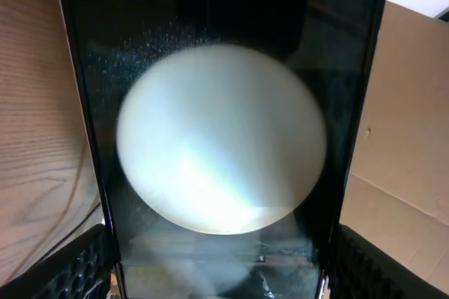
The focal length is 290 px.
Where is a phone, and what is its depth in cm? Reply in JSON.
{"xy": [306, 21], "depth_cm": 6.6}
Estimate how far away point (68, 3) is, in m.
0.064
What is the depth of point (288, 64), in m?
0.069
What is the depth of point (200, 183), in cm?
8.2
